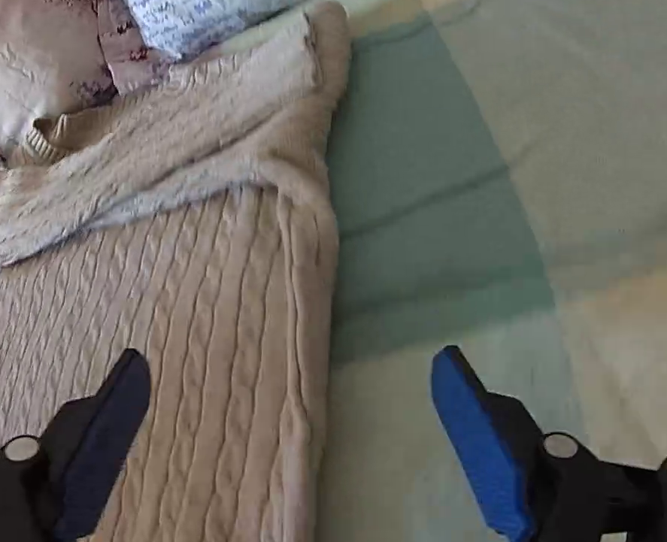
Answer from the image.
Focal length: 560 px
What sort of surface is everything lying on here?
Everything is lying on a bed covered with a soft green, cream and yellow bedspread.

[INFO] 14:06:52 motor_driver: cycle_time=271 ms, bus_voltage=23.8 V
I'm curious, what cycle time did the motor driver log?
The motor driver logged a cycle time of 271 ms.

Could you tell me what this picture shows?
A beige cable-knit sweater with a sleeve folded across it lies on a bed near some patterned pillows, with two dark and blue gripper fingers reaching in from the bottom.

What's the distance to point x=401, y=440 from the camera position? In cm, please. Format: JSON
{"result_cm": 17.0}

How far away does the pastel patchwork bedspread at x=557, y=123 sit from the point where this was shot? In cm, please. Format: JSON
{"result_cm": 21.1}

